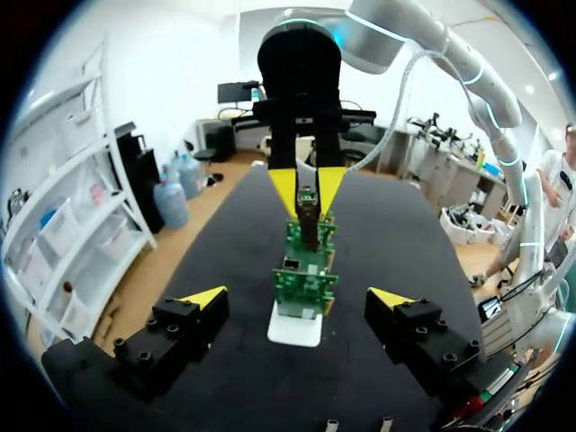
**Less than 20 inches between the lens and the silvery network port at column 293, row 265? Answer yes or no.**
yes

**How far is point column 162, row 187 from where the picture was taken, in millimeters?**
Somewhere near 1294 millimeters.

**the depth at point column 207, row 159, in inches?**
Depth: 73.2 inches.

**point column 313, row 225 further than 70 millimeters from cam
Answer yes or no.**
yes

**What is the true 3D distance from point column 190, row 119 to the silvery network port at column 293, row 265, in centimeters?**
Best guess: 264.7 centimeters.

